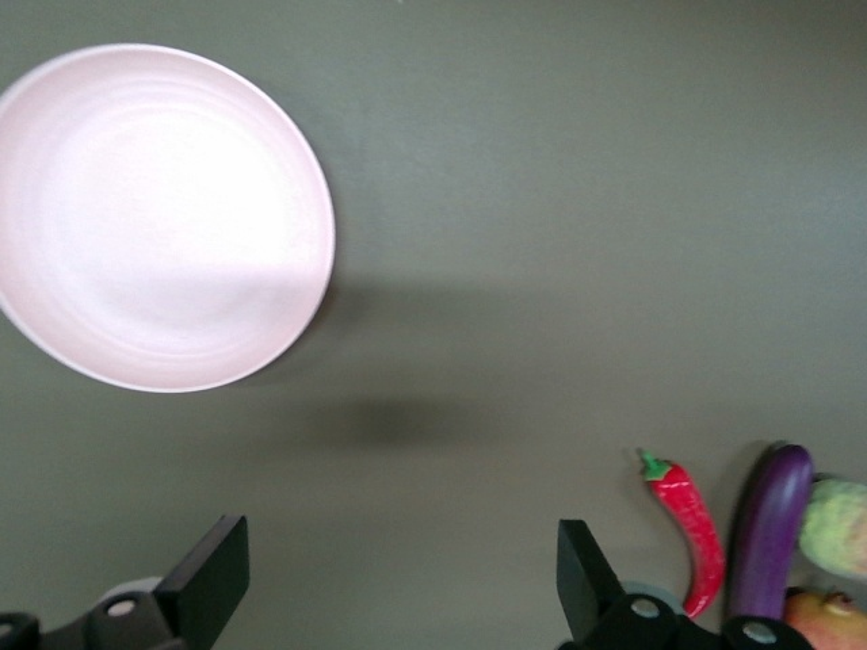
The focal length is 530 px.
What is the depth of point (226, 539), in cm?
13.5
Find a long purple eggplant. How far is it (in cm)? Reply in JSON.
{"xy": [775, 497], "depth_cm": 40.3}
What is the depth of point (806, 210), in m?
0.386
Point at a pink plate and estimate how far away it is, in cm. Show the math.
Location: (167, 217)
Edges: (167, 48), (167, 392)
Apparent size = 392 - 48 = 344 px
Real size ≈ 19.6 cm
Distance from the camera = focal length * real size / apparent size = 530 * 19.6 / 344 = 30.2 cm
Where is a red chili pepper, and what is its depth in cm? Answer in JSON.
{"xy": [669, 481], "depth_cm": 39.5}
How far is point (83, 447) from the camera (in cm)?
34.2
